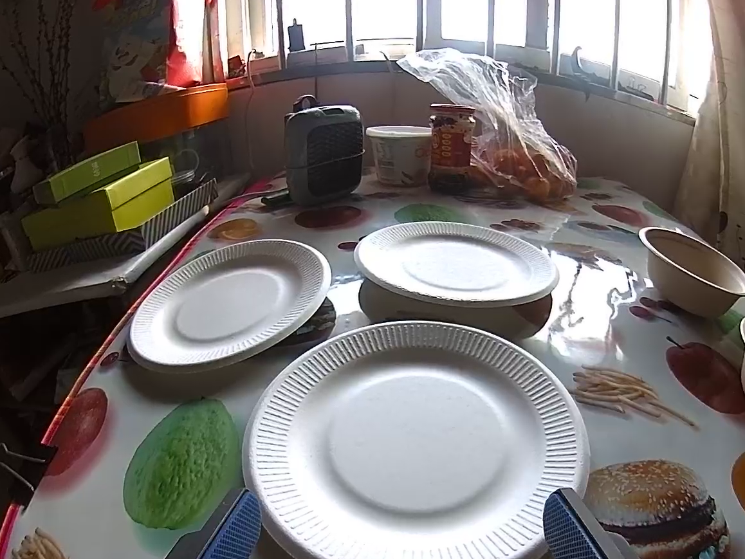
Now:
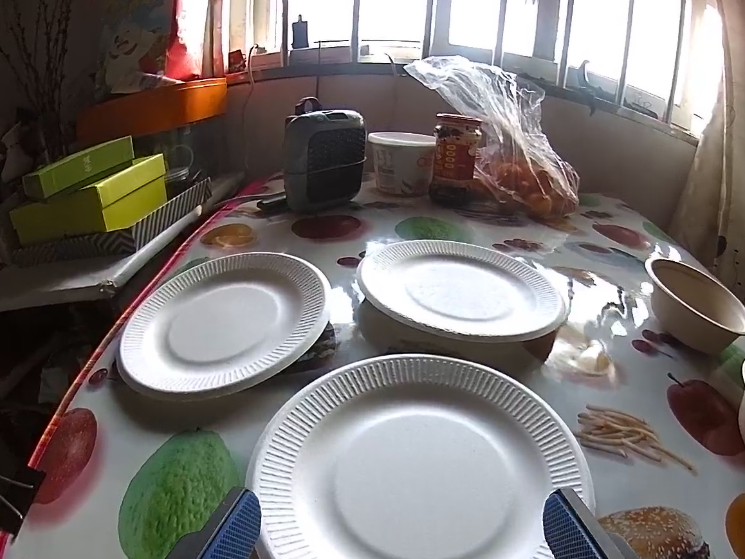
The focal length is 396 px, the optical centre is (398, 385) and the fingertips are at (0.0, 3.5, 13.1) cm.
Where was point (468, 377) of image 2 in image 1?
[462, 340]
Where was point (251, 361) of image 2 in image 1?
[253, 334]
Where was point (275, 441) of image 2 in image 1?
[273, 402]
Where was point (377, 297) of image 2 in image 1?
[374, 273]
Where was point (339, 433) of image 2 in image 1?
[335, 394]
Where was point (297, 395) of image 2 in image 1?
[295, 362]
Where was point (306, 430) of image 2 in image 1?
[303, 391]
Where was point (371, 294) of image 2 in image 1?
[369, 270]
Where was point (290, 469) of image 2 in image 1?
[287, 427]
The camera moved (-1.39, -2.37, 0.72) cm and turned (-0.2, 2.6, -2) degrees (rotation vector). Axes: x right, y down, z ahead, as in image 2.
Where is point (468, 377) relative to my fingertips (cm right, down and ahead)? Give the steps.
Match in image 1: (462, 340)
Lens distortion: small
Without the rotation = (462, 340) rotated by (0.2, -2.6, 2) degrees = (445, 341)
Parallax in y = 341 − 377 = -36 px
Pixels from centre = 341 − 385 = -44 px
Depth = (focal length × move down − pixels from centre × move ahead) / parallax = (396 × (-2.37) − (-44) × 0.72) / (-36) = (-938.52 − (-31.68)) / (-36) = -906.84 / (-36) = 25.2 cm
Right of the camera = (x − centre x) × depth / focal length = (468 − 398) × 25.2 / 396 = 4.5 cm
Down from the camera = (y − centre y) × depth / focal length = (377 − 385) × 25.2 / 396 = -0.5 cm
Offset = (right, down, depth) − fingertips = (4.5, -0.5, 25.2) − (0.0, 3.5, 13.1) = (4.5, -4.0, 12.1) cm
If I closed now, would that point be between the fingertips? no
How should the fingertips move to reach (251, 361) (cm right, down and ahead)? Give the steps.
Match in image 1: (253, 334)
Lens distortion: small
Without the rotation = (253, 334) rotated by (0.2, -2.6, 2) degrees = (234, 326)
Parallax in y = 326 − 361 = -35 px
Pixels from centre = 326 − 385 = -59 px
Depth = (focal length × move down − pixels from centre × move ahead) / parallax = (396 × (-2.37) − (-59) × 0.72) / (-35) = (-938.52 − (-42.48)) / (-35) = -896.04 / (-35) = 25.6 cm
Right of the camera ≈ -9.9 cm
Down from the camera ≈ -1.6 cm
Offset = (right, down, depth) − fingertips = (-9.9, -1.6, 25.6) − (0.0, 3.5, 13.1) = (-9.9, -5.1, 12.5) cm
If I closed now, would that point be between the fingertips? no
